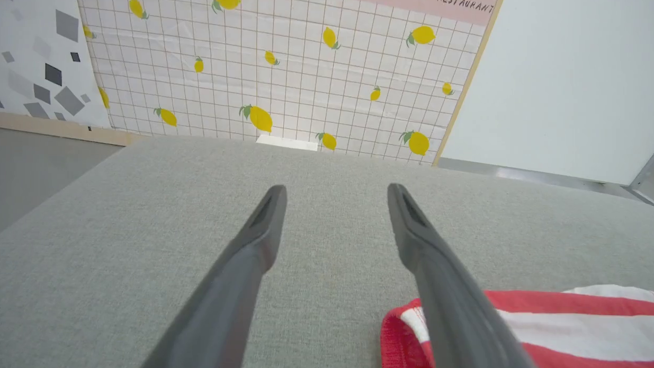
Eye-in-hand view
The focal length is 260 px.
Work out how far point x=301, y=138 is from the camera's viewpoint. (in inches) 38.1 inches.
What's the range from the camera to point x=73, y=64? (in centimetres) 81.7 centimetres.
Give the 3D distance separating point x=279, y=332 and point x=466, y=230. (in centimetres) 24.5 centimetres.
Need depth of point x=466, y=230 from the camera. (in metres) 0.317 metres.
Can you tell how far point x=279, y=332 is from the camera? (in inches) 7.6 inches.
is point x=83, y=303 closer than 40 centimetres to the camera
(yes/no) Yes.
